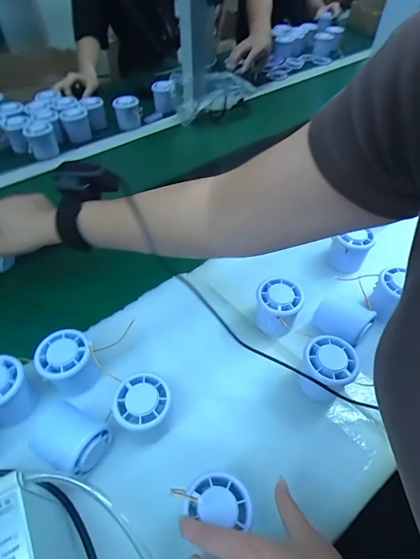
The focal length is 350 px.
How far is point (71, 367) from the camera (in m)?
0.356
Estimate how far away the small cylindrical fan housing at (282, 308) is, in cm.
43.5
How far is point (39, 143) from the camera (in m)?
0.695
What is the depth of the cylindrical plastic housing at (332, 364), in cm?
38.2
